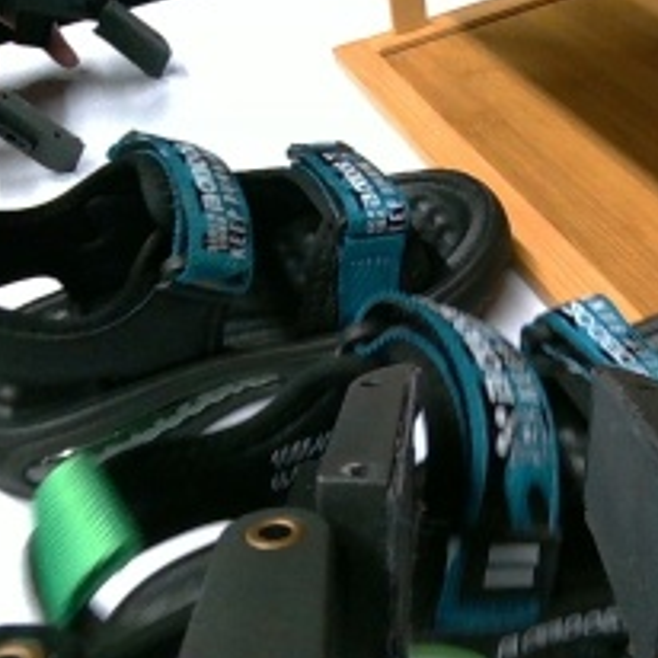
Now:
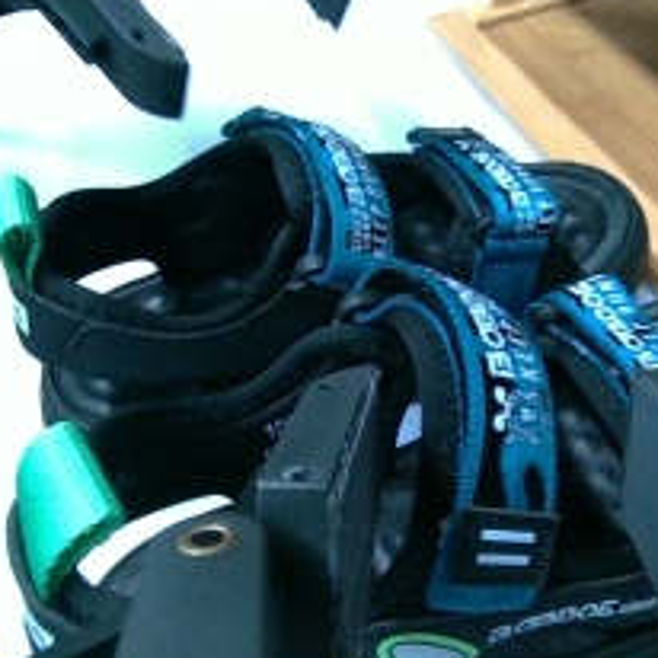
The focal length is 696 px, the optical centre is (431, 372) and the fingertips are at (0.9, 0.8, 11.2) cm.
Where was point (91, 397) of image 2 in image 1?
out of view
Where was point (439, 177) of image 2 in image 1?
[307, 187]
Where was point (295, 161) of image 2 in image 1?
[159, 175]
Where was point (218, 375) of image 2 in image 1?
[111, 374]
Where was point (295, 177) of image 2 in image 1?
[158, 189]
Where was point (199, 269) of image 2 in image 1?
[100, 284]
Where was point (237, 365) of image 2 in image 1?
[127, 364]
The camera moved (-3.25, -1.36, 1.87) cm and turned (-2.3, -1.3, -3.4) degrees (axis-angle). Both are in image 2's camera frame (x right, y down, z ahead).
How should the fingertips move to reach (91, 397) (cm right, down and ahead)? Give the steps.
In image 1: out of view, so can't triangulate
Depth ~ 19.1 cm
Right of the camera = (x - centre x) * depth / focal length = (91 - 431) * 19.1 / 696 = -9.3 cm
Down from the camera = (y - centre y) * depth / focal length = (397 - 372) * 19.1 / 696 = 0.7 cm
Offset = (right, down, depth) - fingertips = (-9.3, 0.7, 19.1) - (0.9, 0.8, 11.2) = (-10.2, -0.1, 7.9) cm
Would closing now pinch that exact spot? no
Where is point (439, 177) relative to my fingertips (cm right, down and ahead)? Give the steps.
In image 1: (307, 187)
Lens distortion: small
Corrected for the turn = (307, 187) rotated by (2.3, 1.3, 3.4) degrees = (334, 151)
Shift in x = 334 - 439 = -105 px
Pixels from centre = 334 - 431 = -97 px
Depth = (focal length * move right - pixels from centre * move ahead) / shift = (696 * (-3.25) - (-97) * 1.87) / (-105) = (-2262 - (-181.39)) / (-105) = -2080.61 / (-105) = 19.8 cm
Right of the camera = (x - centre x) * depth / focal length = (439 - 431) * 19.8 / 696 = 0.2 cm
Down from the camera = (y - centre y) * depth / focal length = (177 - 372) * 19.8 / 696 = -5.5 cm
Offset = (right, down, depth) - fingertips = (0.2, -5.5, 19.8) - (0.9, 0.8, 11.2) = (-0.7, -6.3, 8.6) cm
Would closing now pinch that exact spot? no
